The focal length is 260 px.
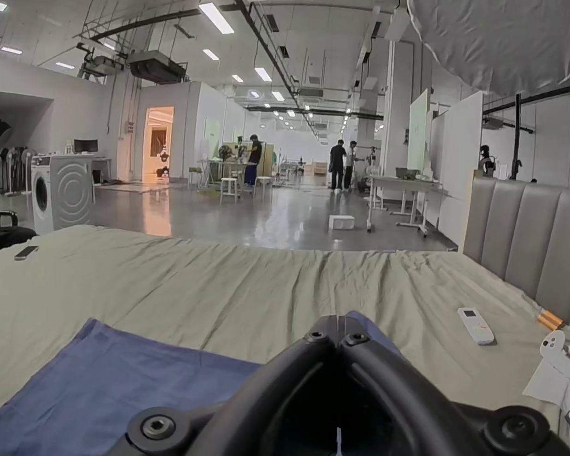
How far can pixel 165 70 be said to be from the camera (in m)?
5.769

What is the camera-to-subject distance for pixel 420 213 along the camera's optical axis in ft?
13.572

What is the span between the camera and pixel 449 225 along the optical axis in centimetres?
273.7

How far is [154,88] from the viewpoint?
6.490 meters

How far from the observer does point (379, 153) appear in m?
6.457

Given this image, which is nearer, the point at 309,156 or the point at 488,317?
the point at 488,317

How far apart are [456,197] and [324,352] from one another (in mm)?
3163

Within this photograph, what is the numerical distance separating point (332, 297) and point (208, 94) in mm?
7663

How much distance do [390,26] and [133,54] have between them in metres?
6.234

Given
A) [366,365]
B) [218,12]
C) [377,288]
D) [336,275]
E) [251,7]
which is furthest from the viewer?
[251,7]

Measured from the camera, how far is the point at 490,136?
6.506 m

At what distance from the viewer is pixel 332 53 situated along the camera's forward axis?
20.662 ft

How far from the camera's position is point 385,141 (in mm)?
5368

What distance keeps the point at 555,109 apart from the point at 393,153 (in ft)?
19.580

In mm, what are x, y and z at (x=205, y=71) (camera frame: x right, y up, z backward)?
(-2613, 4565, -6781)

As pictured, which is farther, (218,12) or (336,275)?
(218,12)

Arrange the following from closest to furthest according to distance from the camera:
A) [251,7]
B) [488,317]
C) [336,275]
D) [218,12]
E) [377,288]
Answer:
[488,317]
[377,288]
[336,275]
[218,12]
[251,7]

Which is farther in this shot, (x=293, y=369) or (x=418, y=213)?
(x=418, y=213)

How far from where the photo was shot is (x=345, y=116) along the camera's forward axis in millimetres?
6703

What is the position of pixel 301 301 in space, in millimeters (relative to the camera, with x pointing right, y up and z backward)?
(37, -186, -648)

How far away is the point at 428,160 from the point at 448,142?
1.660ft

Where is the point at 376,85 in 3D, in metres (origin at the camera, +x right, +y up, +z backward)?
(2.437, 4.000, -6.247)

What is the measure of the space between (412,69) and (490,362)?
6.483m
